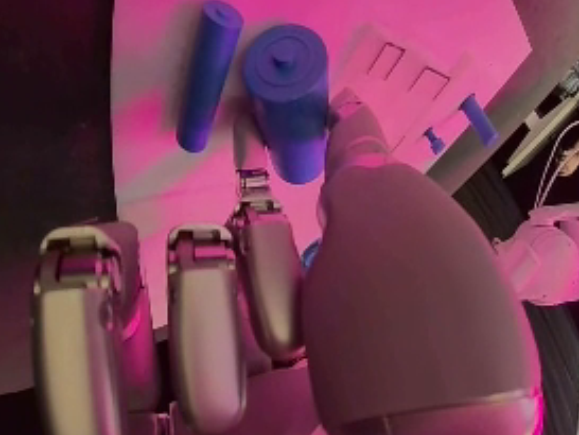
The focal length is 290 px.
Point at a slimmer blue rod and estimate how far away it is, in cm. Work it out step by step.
Position in the image: (206, 73)
Edge pixels: (190, 152), (225, 3)
Span in the image = √((225 - 190)² + (152 - 3)²) = 153 px
Actual span ≈ 5.1 cm
Distance from the camera = focal length × actual span / span in the image = 290 × 5.1 / 153 = 9.7 cm
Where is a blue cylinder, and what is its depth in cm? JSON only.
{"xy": [289, 98], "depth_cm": 10.5}
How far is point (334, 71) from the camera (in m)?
0.147
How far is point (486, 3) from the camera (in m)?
0.165
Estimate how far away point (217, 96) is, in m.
0.100
